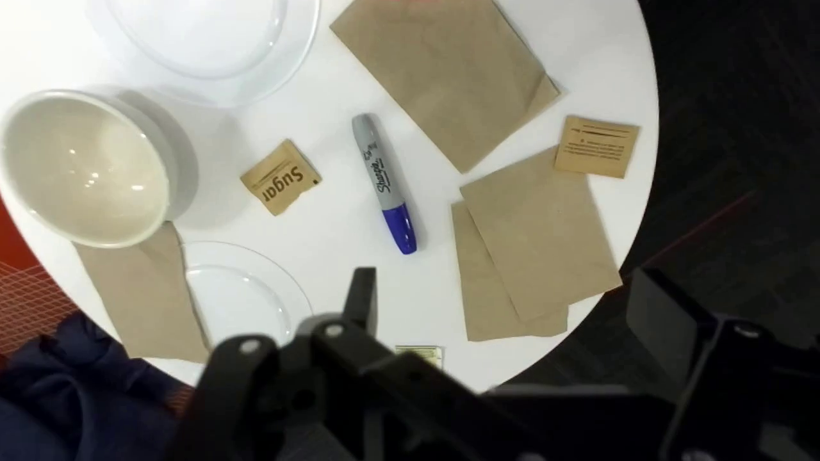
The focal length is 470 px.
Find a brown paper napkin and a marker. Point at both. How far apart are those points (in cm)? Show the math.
Brown paper napkin: pixel (442, 52), depth ≈ 37.9 cm
Marker: pixel (391, 199), depth ≈ 42.5 cm
Offset in the image plane ≈ 12.4 cm
Depth offset = 42.5 - 37.9 = 4.6 cm
Straight-line distance = √(offset in the image plane² + depth offset²) = √(12.4² + 4.6²) = 13.2 cm
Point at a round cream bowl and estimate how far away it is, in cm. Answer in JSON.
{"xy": [86, 155], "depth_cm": 40.7}
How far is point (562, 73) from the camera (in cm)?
38.4
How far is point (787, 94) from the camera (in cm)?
114.6
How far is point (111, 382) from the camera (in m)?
0.809
